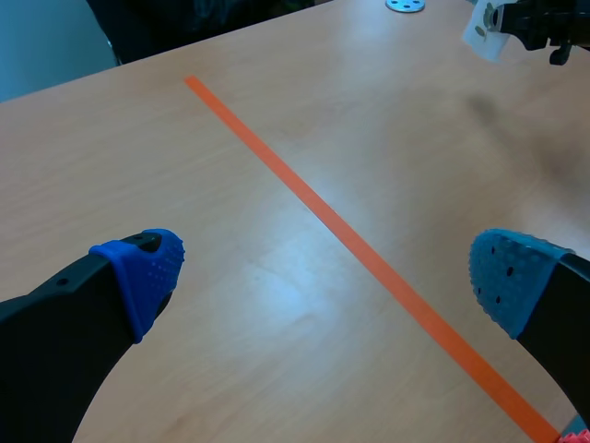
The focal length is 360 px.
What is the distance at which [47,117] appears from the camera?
469mm

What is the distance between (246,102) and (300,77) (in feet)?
0.32

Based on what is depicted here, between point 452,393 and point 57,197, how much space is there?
429 mm

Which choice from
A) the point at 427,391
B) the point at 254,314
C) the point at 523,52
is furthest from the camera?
the point at 523,52

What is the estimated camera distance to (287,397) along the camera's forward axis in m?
0.28

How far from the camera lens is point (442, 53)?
0.58m

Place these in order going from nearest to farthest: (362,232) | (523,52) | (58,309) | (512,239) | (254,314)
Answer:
(58,309), (512,239), (254,314), (362,232), (523,52)

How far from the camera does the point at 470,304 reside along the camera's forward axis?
32.4 centimetres

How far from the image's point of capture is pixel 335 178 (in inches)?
16.24

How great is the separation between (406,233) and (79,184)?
0.36 metres

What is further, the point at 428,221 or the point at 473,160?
the point at 473,160

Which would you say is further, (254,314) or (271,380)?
(254,314)

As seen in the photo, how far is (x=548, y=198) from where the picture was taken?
40.0 cm

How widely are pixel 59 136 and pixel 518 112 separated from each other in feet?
1.98

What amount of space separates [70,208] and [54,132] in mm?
138

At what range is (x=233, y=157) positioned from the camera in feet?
1.41

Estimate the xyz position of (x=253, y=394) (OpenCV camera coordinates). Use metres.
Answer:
(-0.035, 0.128, 0.278)

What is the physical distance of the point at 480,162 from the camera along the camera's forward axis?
1.415 feet

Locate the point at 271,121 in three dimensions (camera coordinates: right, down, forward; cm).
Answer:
(-3.5, -13.9, 47.0)

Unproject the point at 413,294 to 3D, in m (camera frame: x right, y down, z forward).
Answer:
(0.105, 0.060, 0.329)

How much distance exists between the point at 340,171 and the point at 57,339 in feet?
1.23

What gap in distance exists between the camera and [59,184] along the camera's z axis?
0.40 meters

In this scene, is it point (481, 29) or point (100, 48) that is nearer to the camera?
point (481, 29)
